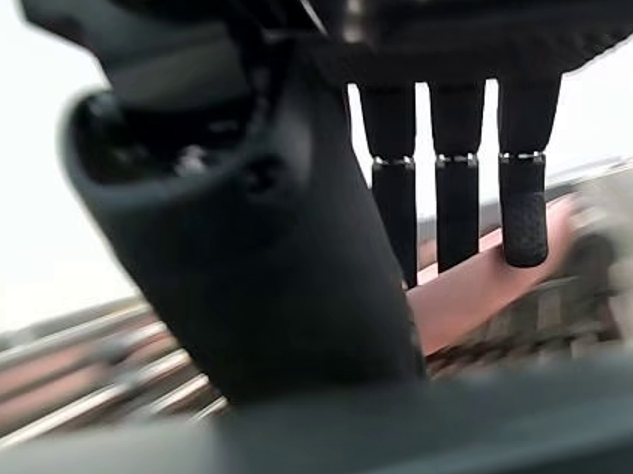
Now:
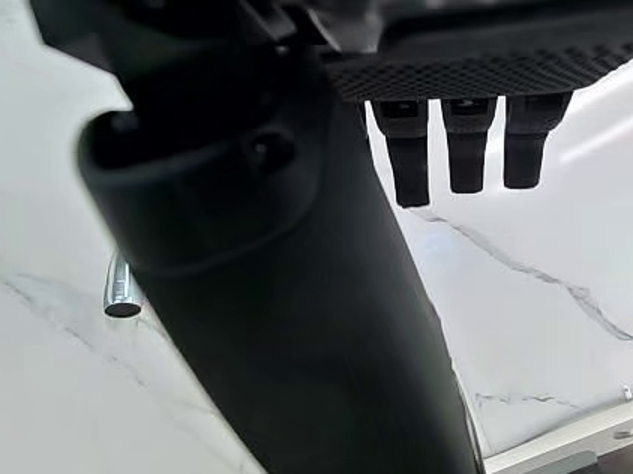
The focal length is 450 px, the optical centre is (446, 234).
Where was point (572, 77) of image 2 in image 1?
on the gripper
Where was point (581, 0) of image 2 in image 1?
on the gripper
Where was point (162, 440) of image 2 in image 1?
hidden
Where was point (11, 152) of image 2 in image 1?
out of view
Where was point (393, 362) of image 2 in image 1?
on the gripper
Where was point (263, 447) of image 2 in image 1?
on the gripper
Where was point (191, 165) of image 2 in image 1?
on the gripper
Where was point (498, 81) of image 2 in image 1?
on the gripper
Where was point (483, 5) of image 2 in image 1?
on the gripper
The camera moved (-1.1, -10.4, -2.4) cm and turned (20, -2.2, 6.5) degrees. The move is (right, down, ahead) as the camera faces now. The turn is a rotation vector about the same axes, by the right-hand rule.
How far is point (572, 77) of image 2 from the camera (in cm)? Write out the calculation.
In image 1: it moves with the camera, so can't triangulate
Estimated depth: about 6.8 cm
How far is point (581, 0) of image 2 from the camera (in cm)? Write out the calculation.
In image 1: it moves with the camera, so can't triangulate
Estimated depth: about 4.8 cm
